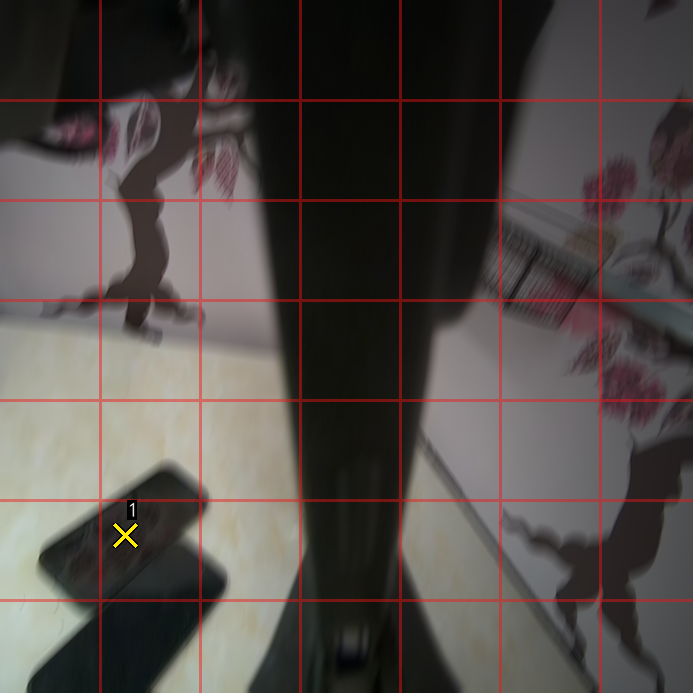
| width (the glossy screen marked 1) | 72 millimetres |
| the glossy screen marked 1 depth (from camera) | 388 millimetres |
